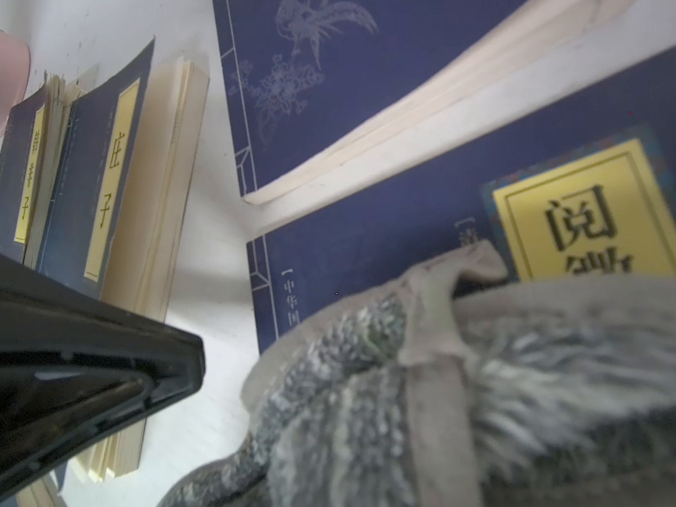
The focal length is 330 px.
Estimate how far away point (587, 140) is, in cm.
8.2
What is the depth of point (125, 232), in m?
0.163
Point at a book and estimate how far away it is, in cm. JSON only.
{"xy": [602, 187], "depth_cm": 7.9}
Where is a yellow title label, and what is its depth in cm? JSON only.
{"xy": [25, 218], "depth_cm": 21.3}
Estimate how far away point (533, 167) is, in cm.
8.7
